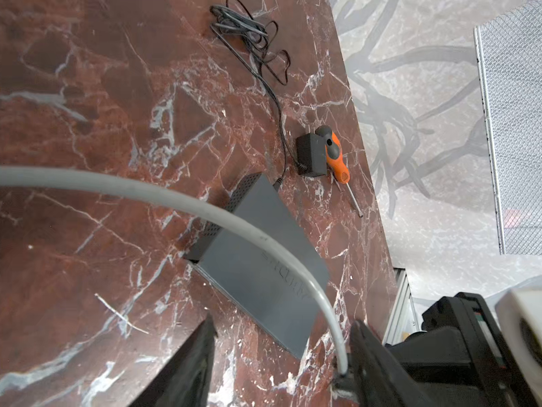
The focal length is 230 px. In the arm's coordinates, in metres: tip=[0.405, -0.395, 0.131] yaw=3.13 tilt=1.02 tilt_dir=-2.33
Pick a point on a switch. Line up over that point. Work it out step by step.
Switch: pixel (257, 299)
Going straight down, the gripper lands at: (162, 300)
Gap right in the image ≈ 0.071 m
Gap up in the image ≈ -0.005 m
Image right, in the arm's axes = (cos(yaw), sin(yaw)) = (cos(3.13), sin(3.13)) = (-1.000, 0.012)
Image up, in the arm's axes = (-sin(yaw), cos(yaw)) = (-0.012, -1.000)
Move = gap right × image right + gap up × image up = 0.071 × (-1.000, 0.012) + (-0.005) × (-0.012, -1.000) = (-0.071, 0.006) m
New position = tip + move = (0.405, -0.395) + (-0.071, 0.006) = (0.334, -0.389) m
Length of the move = √((-0.071)² + 0.006²) = 0.071 m
Lined up already (within 0.02 m)? 0.071 ≥ 0.02, so no
